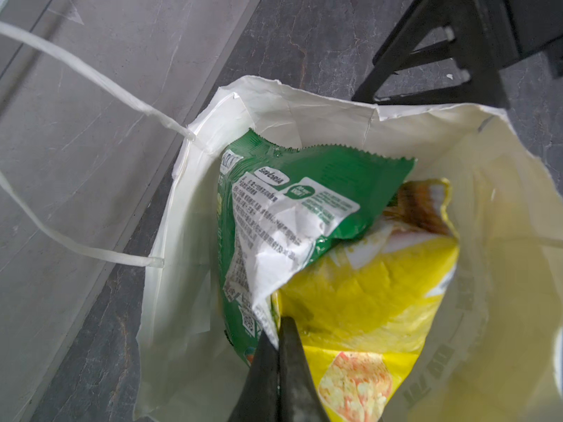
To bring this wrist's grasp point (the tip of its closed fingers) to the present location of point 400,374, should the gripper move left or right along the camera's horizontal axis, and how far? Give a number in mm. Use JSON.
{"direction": "right", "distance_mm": 47}

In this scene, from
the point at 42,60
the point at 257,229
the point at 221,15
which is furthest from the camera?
the point at 221,15

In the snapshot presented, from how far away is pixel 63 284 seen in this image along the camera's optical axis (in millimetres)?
394

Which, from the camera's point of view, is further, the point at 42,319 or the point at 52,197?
the point at 42,319

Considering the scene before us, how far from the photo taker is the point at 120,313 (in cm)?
40.9

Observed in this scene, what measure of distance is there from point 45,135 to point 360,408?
0.411 m

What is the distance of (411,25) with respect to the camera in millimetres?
116

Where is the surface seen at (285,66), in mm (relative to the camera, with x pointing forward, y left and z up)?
(430, -7, 253)

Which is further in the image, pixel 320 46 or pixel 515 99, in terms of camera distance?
pixel 320 46

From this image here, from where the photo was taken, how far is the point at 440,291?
0.077 m

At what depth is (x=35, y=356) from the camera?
404 millimetres

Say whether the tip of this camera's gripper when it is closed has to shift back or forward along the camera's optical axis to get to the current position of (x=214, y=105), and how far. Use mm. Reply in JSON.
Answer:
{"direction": "forward", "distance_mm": 51}

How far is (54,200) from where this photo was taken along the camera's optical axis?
1.078ft

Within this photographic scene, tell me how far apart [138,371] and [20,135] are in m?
0.352

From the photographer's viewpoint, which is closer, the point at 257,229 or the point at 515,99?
the point at 257,229

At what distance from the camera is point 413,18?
115 millimetres

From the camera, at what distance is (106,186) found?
385 mm

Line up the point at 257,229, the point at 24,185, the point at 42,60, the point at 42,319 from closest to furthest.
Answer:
the point at 257,229 → the point at 42,60 → the point at 24,185 → the point at 42,319

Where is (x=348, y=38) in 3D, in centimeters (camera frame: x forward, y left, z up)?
(41.5, -12.2, 29.3)

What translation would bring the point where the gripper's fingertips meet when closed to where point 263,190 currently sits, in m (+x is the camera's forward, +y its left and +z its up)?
(0.007, 0.006, 0.055)

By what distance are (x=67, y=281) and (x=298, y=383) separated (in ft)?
1.629

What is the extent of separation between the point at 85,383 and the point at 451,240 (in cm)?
56.0

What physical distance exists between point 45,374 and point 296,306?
0.574 metres

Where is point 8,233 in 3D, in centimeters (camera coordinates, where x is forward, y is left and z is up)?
(30.1, 34.9, -2.7)

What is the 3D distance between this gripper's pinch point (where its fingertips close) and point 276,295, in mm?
19

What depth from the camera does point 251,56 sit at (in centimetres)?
44.7
